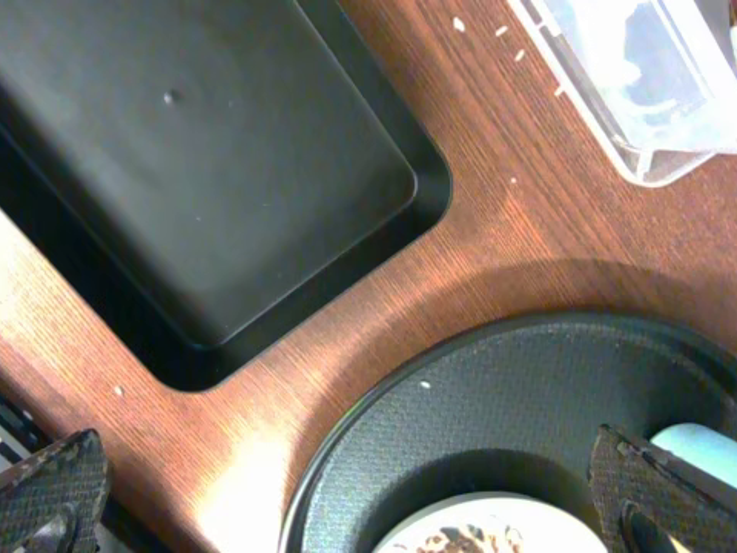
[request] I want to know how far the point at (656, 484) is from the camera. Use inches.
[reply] Approximately 3.0 in.
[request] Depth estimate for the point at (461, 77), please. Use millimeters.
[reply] Approximately 284 mm.
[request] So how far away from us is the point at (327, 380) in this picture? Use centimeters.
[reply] Approximately 31.5 cm.
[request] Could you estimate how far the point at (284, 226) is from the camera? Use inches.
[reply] Approximately 11.5 in.
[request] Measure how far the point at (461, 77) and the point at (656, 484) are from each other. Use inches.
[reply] Approximately 10.0 in.
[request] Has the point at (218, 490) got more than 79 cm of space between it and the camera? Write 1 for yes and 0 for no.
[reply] 0
